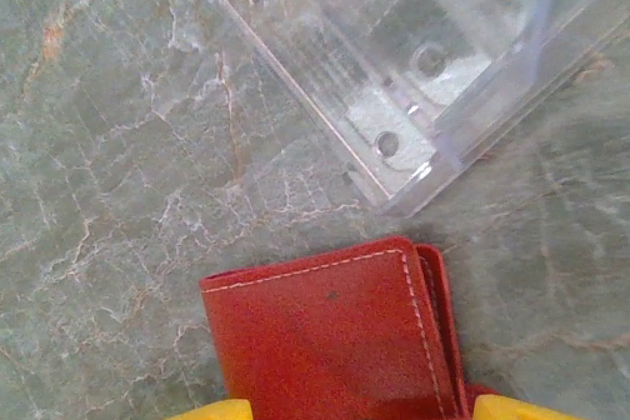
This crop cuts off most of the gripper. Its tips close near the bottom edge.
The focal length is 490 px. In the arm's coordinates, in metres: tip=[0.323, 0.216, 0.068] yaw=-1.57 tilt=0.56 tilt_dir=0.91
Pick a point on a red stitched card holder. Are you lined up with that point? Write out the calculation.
Red stitched card holder: pixel (335, 339)
Going straight down, the gripper lands at: (420, 358)
Gap right in the picture ≈ -0.024 m
Gap up in the picture ≈ 0.002 m
Picture right, in the arm's axes = (cos(yaw), sin(yaw)) = (cos(-1.57), sin(-1.57)) = (0.001, -1.000)
Picture up, in the arm's axes = (-sin(yaw), cos(yaw)) = (1.000, 0.001)
Move = gap right × picture right + gap up × picture up = -0.024 × (0.001, -1.000) + 0.002 × (1.000, 0.001) = (0.002, 0.024) m
Goal = tip + move = (0.323, 0.216) + (0.002, 0.024) = (0.325, 0.240) m
Distance to move = √(0.002² + 0.024²) = 0.024 m
Lined up (within 0.02 m)? 0.024 ≥ 0.02, so no
